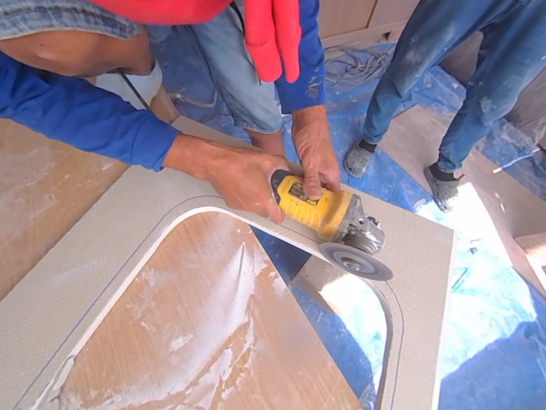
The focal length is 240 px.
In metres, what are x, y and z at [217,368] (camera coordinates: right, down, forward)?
(-0.077, 0.225, 0.324)

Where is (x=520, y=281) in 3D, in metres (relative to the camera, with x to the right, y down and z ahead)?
(1.121, 0.348, 1.064)

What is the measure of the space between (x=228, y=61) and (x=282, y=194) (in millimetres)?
352

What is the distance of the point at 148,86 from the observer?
20.35 inches

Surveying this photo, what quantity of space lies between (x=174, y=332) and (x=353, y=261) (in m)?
0.28

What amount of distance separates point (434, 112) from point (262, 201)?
1676 millimetres

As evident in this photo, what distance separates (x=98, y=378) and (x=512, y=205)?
1.75 metres

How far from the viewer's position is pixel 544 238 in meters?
1.06

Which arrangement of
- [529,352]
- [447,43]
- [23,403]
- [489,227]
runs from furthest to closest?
[489,227], [529,352], [447,43], [23,403]

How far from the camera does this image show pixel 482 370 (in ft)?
2.99

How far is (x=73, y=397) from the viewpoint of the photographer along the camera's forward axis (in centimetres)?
30.2

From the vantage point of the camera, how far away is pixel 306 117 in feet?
1.15

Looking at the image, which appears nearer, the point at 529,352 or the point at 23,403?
the point at 23,403

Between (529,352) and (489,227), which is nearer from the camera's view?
(529,352)

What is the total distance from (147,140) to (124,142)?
27 millimetres

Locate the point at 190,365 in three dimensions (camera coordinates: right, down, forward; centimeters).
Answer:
(-11.3, 22.1, 32.3)

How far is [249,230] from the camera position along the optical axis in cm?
41.7

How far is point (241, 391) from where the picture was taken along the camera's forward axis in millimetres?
314

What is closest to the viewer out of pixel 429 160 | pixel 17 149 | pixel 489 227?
pixel 17 149

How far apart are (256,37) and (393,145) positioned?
4.759 feet

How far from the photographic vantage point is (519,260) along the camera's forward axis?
1.11 meters

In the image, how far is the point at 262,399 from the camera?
311 millimetres

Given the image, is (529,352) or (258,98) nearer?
(258,98)
